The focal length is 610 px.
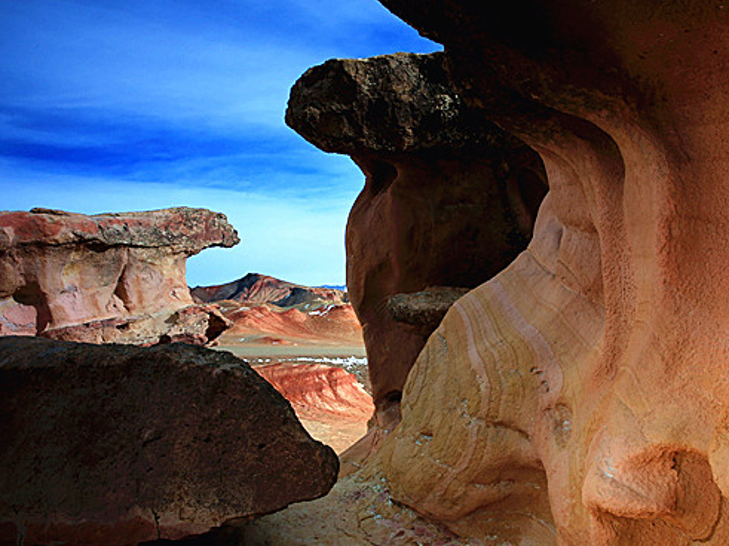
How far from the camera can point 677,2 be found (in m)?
1.41

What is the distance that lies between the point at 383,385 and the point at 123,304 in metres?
5.44

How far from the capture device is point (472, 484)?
2.38 metres

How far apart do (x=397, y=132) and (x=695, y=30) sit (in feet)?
8.21

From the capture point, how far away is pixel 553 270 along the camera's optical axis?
229 cm

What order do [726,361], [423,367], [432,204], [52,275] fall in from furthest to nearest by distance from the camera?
[52,275] > [432,204] > [423,367] > [726,361]

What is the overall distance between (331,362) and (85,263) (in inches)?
153

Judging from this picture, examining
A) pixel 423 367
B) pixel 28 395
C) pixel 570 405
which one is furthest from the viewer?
pixel 423 367

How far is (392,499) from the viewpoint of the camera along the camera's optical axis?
2.72 meters

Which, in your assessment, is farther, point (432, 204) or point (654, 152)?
point (432, 204)

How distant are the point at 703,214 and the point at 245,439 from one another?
4.39 ft

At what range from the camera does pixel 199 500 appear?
1619mm

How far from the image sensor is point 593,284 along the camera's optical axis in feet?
6.84

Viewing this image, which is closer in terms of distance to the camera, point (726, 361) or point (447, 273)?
point (726, 361)

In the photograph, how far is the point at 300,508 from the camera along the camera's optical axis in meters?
2.66

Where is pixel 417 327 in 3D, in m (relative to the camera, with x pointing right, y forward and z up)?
(0.36, 4.05, -0.37)

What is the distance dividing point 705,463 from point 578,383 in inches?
22.5

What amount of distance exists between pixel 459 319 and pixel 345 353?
30.7 feet

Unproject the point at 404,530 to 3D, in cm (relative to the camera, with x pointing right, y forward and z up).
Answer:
(17, 249, -108)

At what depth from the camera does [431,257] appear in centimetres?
421

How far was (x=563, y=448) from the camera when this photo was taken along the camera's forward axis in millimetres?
1991

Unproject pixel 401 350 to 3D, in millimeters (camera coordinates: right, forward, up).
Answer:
(265, 4293, -557)

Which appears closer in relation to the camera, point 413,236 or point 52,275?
point 413,236
